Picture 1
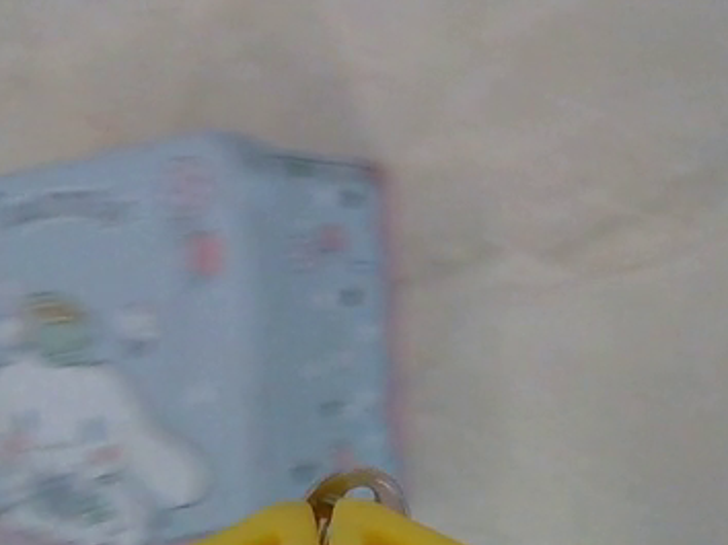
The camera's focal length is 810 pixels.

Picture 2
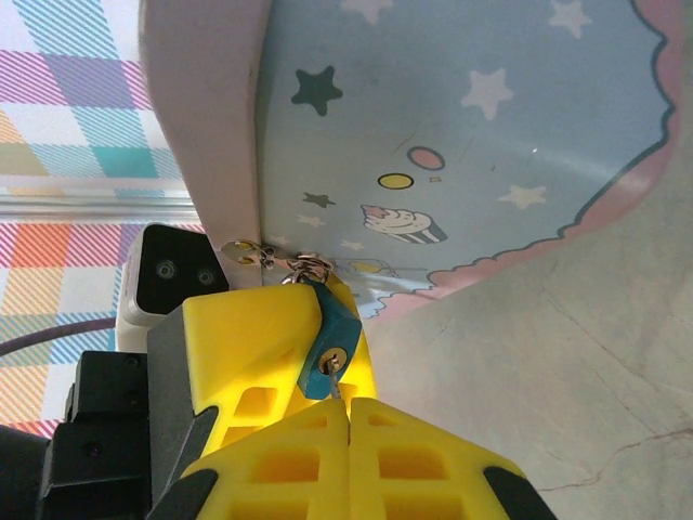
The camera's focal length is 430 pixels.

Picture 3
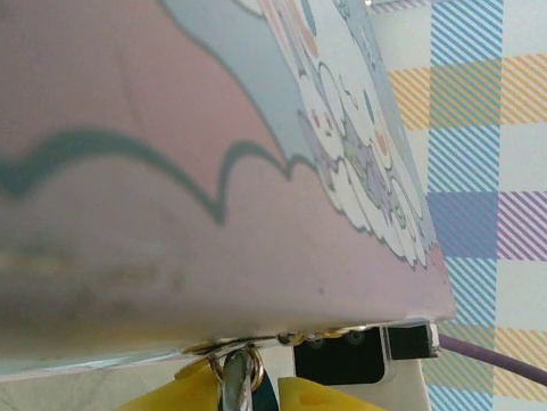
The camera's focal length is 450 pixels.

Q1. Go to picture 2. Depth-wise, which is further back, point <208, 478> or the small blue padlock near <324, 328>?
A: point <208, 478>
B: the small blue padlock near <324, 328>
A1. B: the small blue padlock near <324, 328>

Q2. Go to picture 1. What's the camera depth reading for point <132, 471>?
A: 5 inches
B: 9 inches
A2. B: 9 inches

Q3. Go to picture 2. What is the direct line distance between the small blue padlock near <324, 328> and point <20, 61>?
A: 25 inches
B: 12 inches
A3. A: 25 inches

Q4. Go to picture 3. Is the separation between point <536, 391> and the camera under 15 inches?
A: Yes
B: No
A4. B: No

